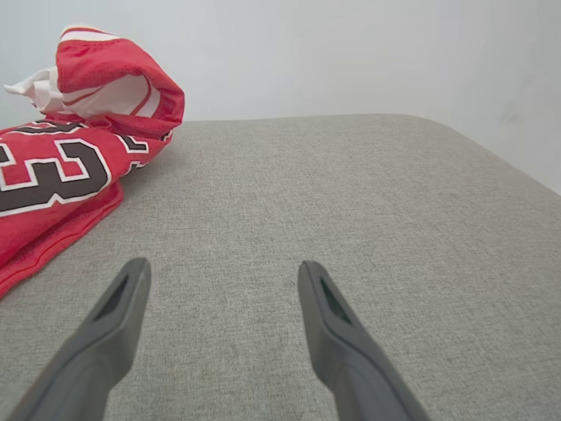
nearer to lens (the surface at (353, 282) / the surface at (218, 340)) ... the surface at (218, 340)
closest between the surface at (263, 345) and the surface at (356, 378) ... the surface at (356, 378)
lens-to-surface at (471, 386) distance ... 17.9cm
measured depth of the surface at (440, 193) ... 31.5cm
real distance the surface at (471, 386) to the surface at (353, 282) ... 7.1cm
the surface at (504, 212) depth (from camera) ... 30.3cm
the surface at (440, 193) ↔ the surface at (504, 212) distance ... 4.5cm
